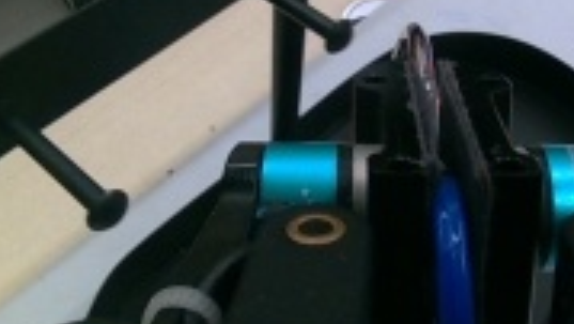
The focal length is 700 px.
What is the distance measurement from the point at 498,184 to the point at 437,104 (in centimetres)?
3.0

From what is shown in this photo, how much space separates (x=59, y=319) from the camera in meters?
0.323

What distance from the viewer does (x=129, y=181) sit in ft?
1.238

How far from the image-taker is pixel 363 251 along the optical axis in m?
0.070

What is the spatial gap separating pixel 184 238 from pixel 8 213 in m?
0.108

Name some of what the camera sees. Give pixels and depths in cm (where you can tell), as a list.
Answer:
- blue tag [453,271]: 8.2 cm
- ring [418,75]

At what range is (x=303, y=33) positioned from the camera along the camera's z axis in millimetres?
247

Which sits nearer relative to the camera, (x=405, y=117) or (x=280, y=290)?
(x=280, y=290)

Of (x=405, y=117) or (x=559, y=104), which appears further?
(x=559, y=104)

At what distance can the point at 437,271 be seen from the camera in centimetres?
8.3

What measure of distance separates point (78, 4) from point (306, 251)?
4.246 feet

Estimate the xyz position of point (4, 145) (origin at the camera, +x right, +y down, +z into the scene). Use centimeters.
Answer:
(-6.2, -0.4, 16.3)

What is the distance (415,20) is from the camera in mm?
411

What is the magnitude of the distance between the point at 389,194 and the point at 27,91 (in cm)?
10.3

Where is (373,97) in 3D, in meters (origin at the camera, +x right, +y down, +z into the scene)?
(0.015, -0.011, 0.115)

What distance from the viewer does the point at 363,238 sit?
72mm

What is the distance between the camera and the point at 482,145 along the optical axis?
0.087 meters

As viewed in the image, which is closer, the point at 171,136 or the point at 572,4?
the point at 171,136
